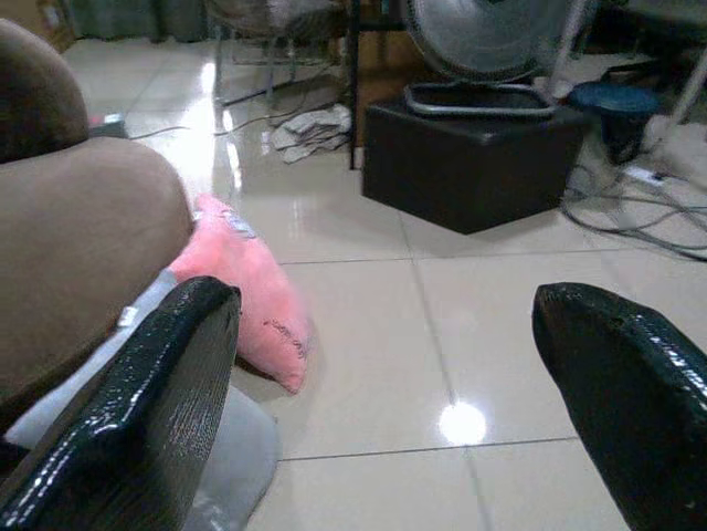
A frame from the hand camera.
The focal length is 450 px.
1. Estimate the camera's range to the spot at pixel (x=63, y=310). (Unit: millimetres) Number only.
576
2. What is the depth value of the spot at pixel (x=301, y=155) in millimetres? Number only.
1600
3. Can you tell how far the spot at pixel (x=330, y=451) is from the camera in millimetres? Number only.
802
